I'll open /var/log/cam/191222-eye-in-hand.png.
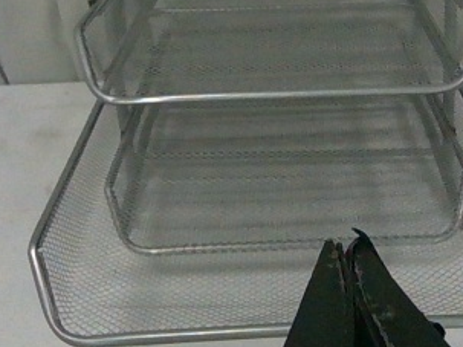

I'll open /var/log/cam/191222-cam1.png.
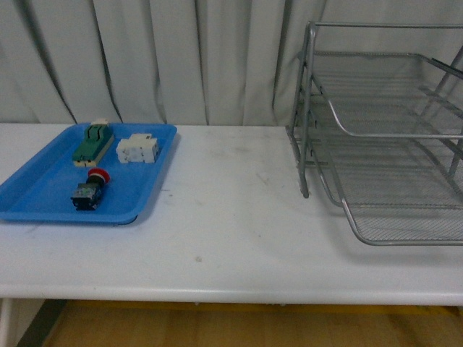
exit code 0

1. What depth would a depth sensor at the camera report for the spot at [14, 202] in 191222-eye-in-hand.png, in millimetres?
560 mm
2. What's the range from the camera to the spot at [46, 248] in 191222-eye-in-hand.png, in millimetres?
341 mm
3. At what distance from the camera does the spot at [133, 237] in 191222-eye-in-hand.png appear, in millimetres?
510 mm
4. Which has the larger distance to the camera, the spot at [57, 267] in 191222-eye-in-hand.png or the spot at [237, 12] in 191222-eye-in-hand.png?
The spot at [237, 12] in 191222-eye-in-hand.png
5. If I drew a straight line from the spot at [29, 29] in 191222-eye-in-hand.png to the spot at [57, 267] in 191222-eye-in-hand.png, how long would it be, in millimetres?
431 mm
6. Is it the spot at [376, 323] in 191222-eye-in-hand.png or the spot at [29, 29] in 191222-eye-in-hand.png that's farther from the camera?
The spot at [29, 29] in 191222-eye-in-hand.png
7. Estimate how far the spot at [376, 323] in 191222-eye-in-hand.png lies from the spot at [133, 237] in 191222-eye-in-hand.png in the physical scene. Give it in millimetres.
444 mm
